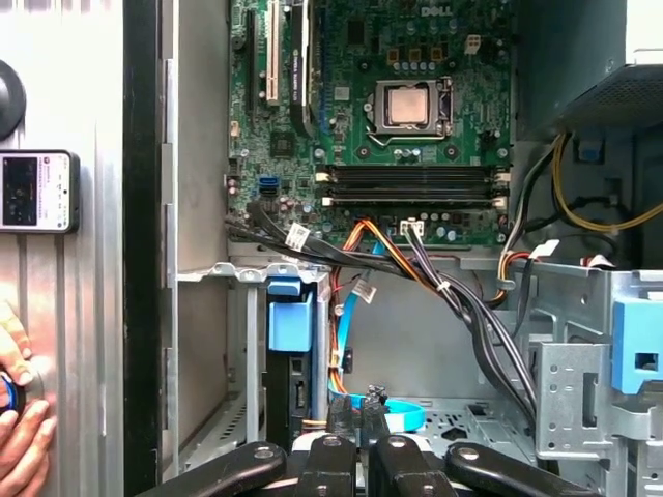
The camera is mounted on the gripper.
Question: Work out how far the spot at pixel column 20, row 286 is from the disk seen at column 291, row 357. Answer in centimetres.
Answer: Best guess: 33.3 centimetres.

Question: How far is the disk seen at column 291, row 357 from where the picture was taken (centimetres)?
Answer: Approximately 22.7 centimetres.

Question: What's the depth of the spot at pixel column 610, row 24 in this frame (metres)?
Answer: That's 0.219 metres.

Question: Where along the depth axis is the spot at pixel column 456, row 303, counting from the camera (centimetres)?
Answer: Close to 29.6 centimetres.

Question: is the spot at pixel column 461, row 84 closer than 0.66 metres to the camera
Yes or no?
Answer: Yes.

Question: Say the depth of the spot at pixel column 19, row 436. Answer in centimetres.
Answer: I'd say 37.5 centimetres.

